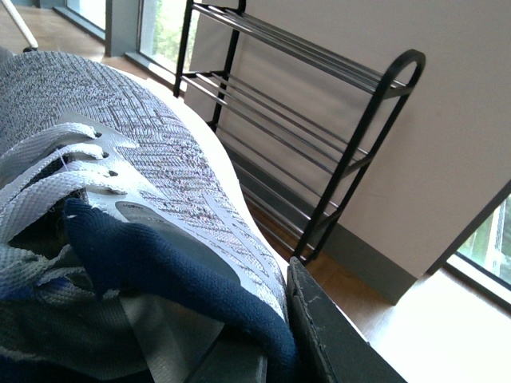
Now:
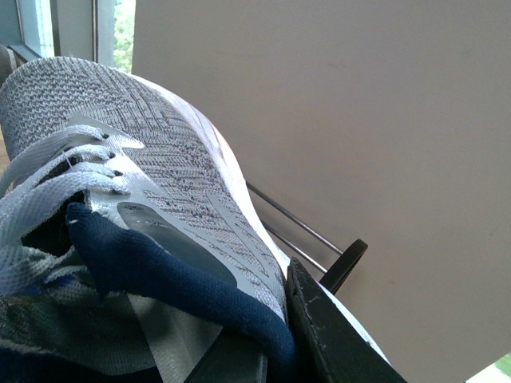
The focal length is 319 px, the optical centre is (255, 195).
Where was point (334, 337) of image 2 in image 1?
on the gripper
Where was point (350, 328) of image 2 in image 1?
on the gripper
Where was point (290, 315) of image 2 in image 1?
on the gripper
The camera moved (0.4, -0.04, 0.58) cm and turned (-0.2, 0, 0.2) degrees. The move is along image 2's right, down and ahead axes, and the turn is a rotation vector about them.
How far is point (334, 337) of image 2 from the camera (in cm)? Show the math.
In image 1: it moves with the camera, so can't triangulate
Estimated depth ~ 6.5 cm
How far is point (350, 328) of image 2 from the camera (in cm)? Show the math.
In image 1: it moves with the camera, so can't triangulate
Estimated depth ~ 6.8 cm
